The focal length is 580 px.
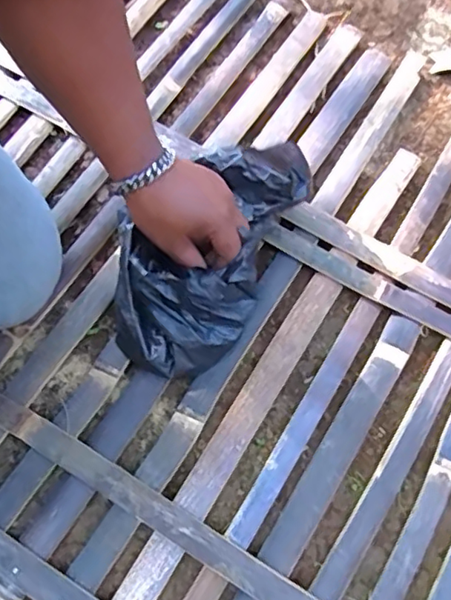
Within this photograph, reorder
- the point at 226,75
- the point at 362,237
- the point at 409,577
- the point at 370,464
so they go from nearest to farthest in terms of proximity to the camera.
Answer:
the point at 409,577 → the point at 370,464 → the point at 362,237 → the point at 226,75

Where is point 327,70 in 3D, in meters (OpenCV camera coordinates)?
(0.125, -0.281, 0.724)

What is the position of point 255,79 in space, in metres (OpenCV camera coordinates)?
(0.036, -0.269, 0.720)

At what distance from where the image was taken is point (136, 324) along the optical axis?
55.4 cm

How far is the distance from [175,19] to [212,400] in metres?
0.492

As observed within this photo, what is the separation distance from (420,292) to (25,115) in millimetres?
496

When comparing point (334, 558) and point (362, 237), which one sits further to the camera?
point (362, 237)

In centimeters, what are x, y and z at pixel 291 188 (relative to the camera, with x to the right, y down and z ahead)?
(6.4, -10.8, 57.2)

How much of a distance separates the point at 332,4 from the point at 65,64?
1.604 ft

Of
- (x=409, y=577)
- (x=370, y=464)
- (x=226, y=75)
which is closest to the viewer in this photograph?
(x=409, y=577)

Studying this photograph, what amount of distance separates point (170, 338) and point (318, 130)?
0.317m

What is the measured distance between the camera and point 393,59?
0.744 metres

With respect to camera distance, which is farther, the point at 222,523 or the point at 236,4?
the point at 236,4

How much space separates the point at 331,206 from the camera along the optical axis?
655 millimetres

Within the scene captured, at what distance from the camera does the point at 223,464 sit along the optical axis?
0.540m

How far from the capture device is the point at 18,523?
0.522 m

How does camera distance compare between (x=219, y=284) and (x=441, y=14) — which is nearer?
(x=219, y=284)

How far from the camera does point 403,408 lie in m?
0.580

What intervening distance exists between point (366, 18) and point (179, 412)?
57.6cm

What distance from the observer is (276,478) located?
0.538 meters

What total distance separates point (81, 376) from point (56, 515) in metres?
0.133

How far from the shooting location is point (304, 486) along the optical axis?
53.6 cm

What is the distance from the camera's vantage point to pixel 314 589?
500 mm
